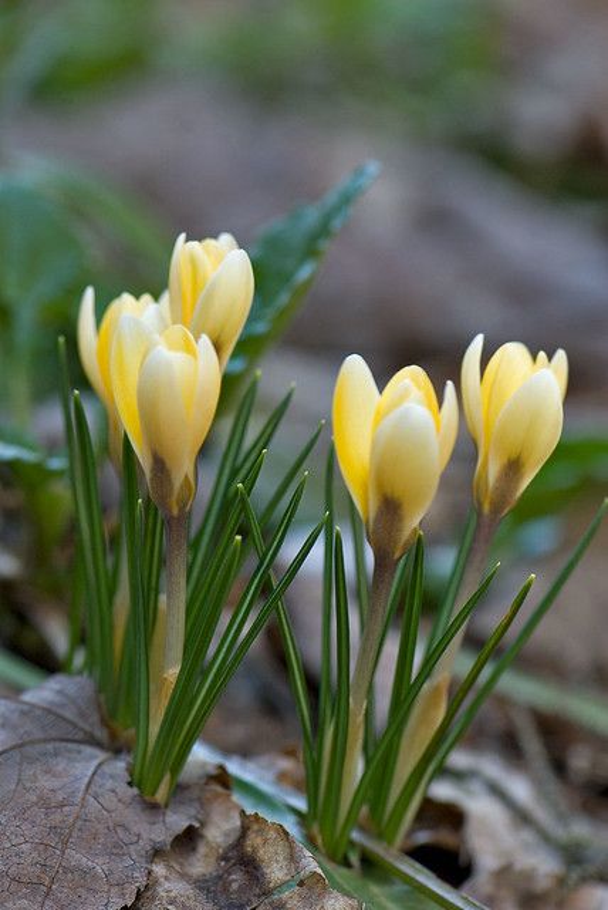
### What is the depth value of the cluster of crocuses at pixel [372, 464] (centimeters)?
32.8 centimetres

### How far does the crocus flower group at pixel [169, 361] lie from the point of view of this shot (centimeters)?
32.1 centimetres

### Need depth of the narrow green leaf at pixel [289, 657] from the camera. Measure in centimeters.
35.5 centimetres

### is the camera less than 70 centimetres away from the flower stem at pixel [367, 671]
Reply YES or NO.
YES

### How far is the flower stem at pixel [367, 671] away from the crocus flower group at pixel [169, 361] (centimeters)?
7.0 centimetres

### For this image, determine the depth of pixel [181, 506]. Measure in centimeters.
33.8 centimetres

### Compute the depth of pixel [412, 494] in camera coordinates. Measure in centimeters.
32.9 centimetres

